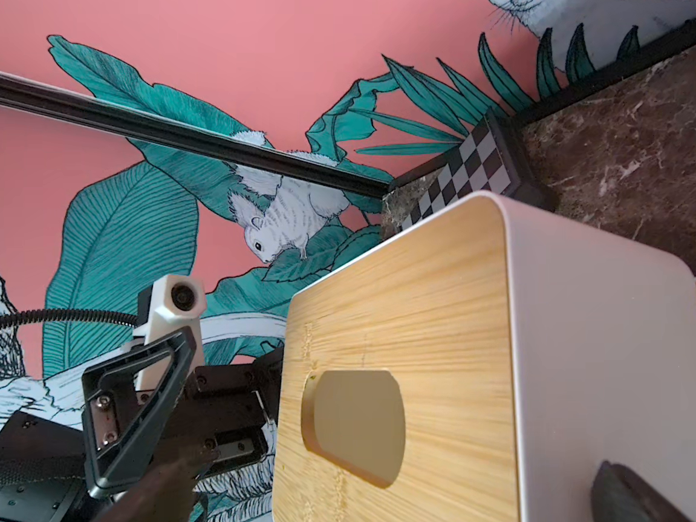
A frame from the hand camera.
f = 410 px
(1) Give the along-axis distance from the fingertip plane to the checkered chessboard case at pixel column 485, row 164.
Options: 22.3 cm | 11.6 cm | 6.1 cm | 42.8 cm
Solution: 42.8 cm
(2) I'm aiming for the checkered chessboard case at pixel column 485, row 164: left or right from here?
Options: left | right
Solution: right
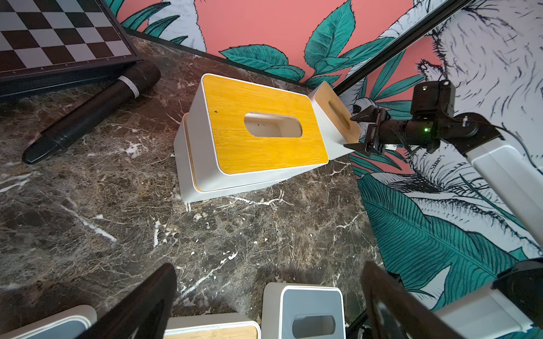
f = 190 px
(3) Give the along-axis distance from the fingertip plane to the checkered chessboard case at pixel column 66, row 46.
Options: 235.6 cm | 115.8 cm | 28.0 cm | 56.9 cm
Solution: 28.0 cm
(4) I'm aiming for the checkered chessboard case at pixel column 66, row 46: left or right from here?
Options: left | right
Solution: left
